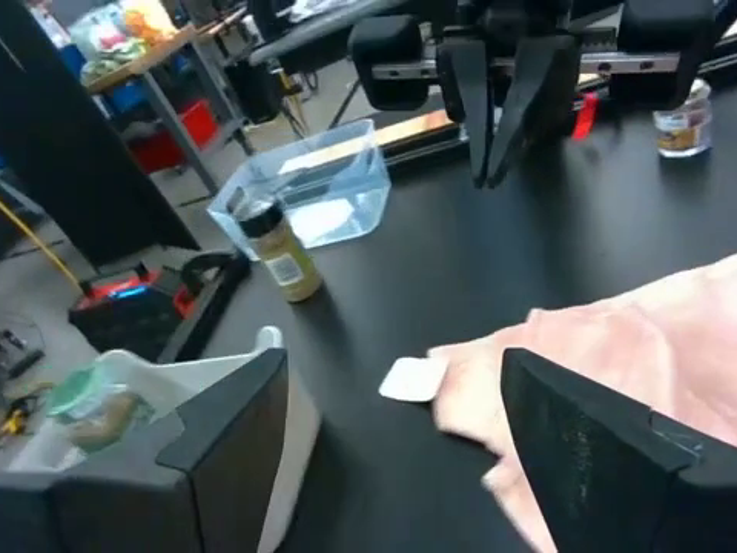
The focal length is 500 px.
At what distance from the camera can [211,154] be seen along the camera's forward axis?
10.000 feet

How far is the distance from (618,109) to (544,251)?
0.24 m

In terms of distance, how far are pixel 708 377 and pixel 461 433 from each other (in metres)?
0.14

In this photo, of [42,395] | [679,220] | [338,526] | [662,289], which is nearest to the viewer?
[338,526]

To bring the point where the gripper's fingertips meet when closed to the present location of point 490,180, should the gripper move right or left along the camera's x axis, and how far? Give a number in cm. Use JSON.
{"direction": "right", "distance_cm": 5.8}

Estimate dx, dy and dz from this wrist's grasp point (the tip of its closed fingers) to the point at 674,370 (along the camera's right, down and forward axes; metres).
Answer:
(0.149, 0.028, 0.146)

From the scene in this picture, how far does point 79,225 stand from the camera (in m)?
2.99

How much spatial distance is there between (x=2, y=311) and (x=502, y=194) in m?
4.03

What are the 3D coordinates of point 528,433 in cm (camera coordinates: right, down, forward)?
(3.0, 2.9, 9.3)

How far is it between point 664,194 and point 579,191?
0.229ft

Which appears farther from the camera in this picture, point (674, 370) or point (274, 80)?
point (274, 80)

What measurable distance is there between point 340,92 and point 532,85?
402.8cm

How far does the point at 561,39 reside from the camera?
25.7 centimetres

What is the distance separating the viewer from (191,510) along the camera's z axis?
2.30 inches

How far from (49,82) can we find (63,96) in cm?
8.1

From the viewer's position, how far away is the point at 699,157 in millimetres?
435

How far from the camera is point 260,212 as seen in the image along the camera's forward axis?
45.4 cm

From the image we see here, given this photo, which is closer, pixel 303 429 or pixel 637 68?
pixel 637 68

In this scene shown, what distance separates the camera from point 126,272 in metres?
1.96

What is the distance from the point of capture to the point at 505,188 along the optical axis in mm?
520

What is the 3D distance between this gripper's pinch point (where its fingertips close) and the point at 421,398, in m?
0.25

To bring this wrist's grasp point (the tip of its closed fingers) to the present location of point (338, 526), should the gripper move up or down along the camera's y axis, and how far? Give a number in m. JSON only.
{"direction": "down", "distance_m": 0.134}

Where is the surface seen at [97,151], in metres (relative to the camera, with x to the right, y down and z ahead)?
(-1.391, -0.641, 2.494)

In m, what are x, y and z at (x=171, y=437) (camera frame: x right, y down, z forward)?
(-0.026, 0.022, 0.065)

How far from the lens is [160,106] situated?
2691 millimetres

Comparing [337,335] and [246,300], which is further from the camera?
[246,300]

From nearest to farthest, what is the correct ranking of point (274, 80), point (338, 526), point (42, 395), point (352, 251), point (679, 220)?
point (338, 526) < point (679, 220) < point (352, 251) < point (274, 80) < point (42, 395)
